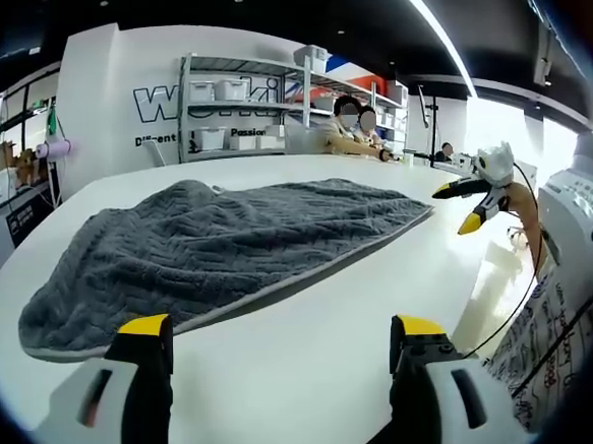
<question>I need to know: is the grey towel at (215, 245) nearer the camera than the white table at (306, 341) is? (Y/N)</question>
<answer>N</answer>
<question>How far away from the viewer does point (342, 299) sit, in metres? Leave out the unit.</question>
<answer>0.181</answer>
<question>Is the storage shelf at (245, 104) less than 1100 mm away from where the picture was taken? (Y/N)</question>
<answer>N</answer>
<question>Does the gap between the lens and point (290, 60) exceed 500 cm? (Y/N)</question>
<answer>N</answer>
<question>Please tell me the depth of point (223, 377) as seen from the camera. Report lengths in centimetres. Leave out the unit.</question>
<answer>10.3</answer>
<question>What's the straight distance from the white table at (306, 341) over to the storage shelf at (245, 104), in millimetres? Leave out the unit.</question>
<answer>2542</answer>
